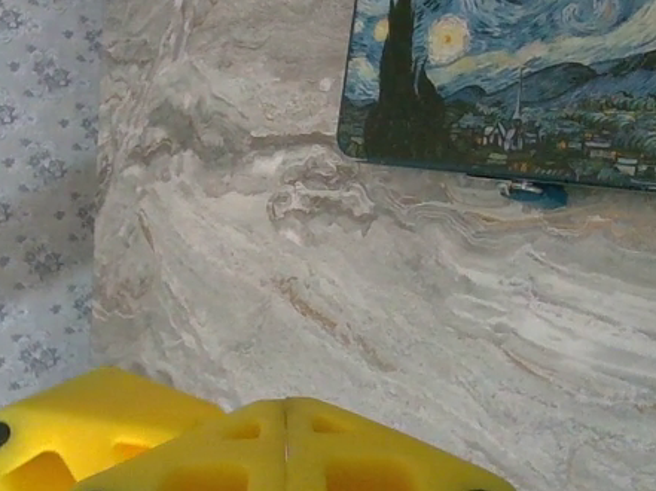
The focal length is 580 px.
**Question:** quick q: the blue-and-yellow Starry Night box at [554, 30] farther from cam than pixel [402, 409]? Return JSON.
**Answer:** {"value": false}

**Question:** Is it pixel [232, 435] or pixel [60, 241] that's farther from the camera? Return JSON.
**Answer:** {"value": "pixel [60, 241]"}

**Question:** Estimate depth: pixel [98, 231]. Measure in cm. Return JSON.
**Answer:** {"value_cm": 65.1}

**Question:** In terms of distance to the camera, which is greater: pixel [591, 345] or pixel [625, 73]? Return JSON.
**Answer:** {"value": "pixel [591, 345]"}

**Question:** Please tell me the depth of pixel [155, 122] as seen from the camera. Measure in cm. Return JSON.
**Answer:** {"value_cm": 57.5}

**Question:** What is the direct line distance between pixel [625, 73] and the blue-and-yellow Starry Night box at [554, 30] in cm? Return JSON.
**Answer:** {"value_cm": 3.4}

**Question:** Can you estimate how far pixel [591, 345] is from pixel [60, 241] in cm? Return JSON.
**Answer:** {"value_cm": 61.3}

